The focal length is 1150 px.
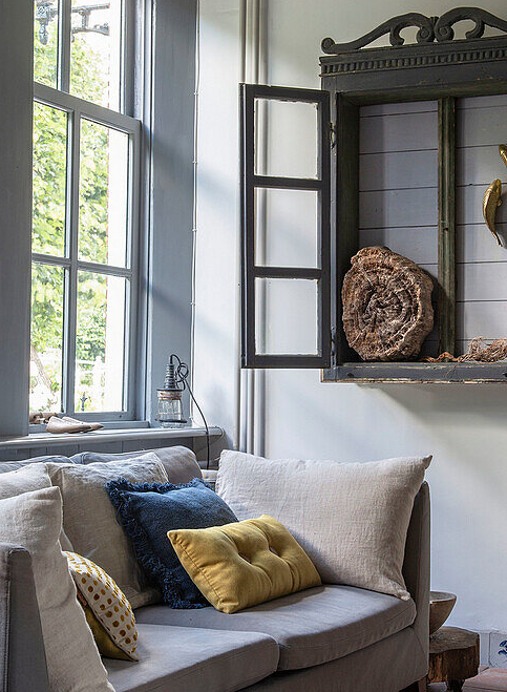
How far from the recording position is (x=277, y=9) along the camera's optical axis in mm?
5580

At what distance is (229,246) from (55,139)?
1013mm

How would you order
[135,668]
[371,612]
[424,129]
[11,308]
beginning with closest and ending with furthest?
[135,668] → [371,612] → [11,308] → [424,129]

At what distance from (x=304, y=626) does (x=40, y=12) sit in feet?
10.1

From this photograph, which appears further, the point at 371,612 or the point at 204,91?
the point at 204,91

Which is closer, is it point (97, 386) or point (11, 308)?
point (11, 308)

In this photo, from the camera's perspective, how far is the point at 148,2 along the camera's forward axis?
5734 mm

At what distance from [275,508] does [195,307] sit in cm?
189

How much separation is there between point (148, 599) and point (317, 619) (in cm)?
53

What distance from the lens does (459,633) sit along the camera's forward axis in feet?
14.4

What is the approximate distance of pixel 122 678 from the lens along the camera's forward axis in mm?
2527

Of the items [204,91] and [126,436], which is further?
[204,91]

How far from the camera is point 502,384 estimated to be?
4.88m

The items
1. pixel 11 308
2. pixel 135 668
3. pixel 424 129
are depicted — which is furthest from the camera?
pixel 424 129

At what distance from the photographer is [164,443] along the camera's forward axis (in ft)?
16.8

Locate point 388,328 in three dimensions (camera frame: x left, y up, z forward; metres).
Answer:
(-0.59, 0.08, 5.07)

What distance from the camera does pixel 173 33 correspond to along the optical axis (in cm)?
572

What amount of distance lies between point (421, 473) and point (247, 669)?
4.11 ft

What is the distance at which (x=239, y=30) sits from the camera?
5652 millimetres

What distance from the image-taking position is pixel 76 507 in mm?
3321

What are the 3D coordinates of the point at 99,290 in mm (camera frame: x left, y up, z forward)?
(727, 261, 5436)

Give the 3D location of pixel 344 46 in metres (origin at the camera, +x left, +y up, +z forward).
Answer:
(-0.40, 1.30, 5.10)

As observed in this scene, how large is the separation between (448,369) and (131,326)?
1626mm
